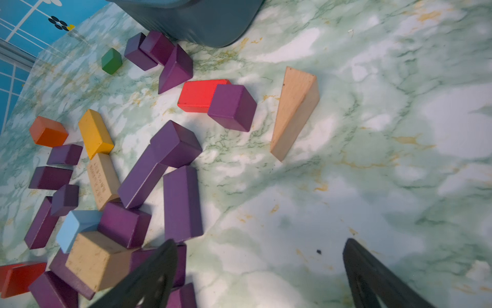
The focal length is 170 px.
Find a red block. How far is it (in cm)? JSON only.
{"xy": [197, 92], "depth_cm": 18.2}
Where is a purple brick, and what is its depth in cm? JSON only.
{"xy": [233, 105], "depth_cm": 14.0}
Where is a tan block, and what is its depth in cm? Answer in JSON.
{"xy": [103, 177], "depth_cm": 20.2}
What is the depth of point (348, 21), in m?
0.157
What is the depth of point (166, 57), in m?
0.233
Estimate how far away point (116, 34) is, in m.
0.331
